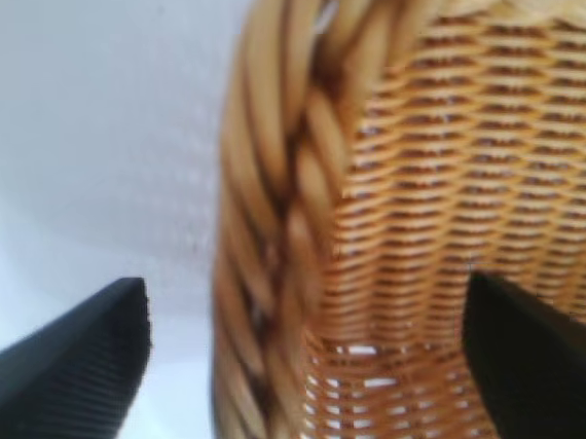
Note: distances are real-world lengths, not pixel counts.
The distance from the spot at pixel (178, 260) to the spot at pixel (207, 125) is 4.5 cm.
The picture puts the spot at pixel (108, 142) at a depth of 14.6 cm.
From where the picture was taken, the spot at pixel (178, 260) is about 16.9 cm away.
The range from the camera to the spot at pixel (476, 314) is 11.7 cm.
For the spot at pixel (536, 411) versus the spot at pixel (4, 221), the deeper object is the spot at pixel (4, 221).
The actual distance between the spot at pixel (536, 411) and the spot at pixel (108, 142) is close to 11.9 cm.
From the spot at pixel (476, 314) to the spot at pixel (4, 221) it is 12.6 cm.
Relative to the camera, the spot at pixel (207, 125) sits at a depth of 15.0 cm.
